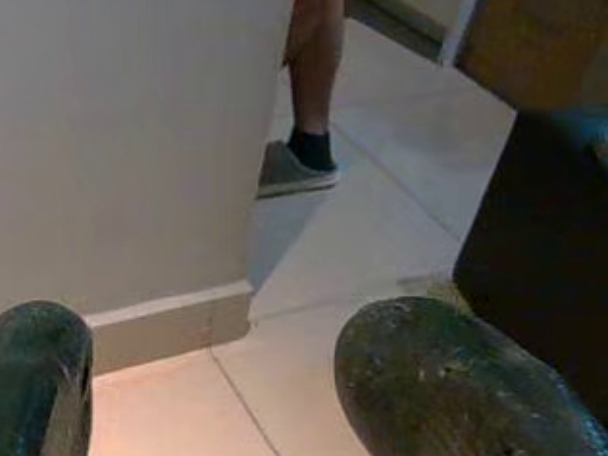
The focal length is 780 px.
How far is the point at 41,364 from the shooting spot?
7.5 centimetres

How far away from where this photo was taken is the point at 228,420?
0.92m

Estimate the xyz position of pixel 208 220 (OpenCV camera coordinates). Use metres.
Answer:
(-0.113, -0.007, 0.920)

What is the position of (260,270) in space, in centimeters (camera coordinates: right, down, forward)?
(-6.4, 6.5, 114.1)

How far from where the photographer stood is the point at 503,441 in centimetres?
7.0

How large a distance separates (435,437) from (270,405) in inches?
35.17

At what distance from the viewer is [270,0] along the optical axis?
2.692ft

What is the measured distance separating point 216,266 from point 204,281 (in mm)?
25

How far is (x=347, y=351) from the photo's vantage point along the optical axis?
10.0cm

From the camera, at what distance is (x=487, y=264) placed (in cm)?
112.1

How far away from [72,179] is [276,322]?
0.38 meters

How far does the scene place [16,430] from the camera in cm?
6.4

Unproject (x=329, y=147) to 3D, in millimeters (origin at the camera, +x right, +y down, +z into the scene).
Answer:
(40, -130, 1328)

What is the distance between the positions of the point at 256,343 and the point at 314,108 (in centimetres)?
42.6

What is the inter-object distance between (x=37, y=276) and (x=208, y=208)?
213 mm

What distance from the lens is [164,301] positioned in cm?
94.9

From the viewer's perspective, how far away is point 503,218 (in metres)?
1.09
